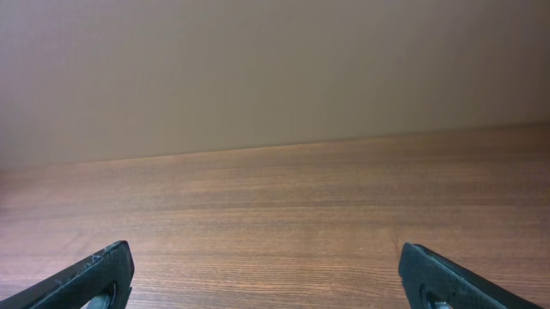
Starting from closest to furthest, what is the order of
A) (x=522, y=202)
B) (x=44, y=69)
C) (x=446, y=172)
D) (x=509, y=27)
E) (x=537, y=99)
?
(x=522, y=202)
(x=446, y=172)
(x=509, y=27)
(x=537, y=99)
(x=44, y=69)

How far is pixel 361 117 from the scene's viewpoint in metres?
0.58

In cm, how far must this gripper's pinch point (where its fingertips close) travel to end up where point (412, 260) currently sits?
4.5

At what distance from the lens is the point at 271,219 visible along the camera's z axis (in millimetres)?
408

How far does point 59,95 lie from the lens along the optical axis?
65.3 cm

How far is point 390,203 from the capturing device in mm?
396

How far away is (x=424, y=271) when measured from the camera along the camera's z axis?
0.08m

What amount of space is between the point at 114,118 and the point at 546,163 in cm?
83.8

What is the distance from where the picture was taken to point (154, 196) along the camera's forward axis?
521mm

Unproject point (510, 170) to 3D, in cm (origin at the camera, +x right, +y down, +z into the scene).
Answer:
(36.0, 2.6, 41.8)

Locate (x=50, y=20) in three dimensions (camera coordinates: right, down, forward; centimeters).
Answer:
(-45.5, -27.3, 56.5)

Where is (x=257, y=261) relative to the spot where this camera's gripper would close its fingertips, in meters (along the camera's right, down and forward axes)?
(-0.018, 0.097, 0.245)

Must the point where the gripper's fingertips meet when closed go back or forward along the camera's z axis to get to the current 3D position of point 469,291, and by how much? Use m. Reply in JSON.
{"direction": "back", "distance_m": 0.030}

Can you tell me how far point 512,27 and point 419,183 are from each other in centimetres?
32.0

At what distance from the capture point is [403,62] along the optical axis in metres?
0.52

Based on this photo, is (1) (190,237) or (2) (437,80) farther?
(2) (437,80)

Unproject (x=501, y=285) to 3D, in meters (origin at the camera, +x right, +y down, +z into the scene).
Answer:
(0.218, 0.126, 0.263)

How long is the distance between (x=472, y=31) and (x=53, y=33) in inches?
31.99

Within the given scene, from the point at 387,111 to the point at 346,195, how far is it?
9.28 inches

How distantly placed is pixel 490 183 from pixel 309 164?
0.28 meters

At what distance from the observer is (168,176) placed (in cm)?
58.6

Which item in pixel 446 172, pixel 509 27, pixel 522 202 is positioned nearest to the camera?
pixel 522 202

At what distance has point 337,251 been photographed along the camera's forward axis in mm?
333

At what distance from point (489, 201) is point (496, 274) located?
127mm

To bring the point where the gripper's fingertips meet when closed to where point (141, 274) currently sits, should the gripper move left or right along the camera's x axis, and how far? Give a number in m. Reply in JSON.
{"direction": "left", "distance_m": 0.165}

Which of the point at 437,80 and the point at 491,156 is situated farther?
the point at 437,80

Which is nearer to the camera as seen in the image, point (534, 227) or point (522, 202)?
point (534, 227)
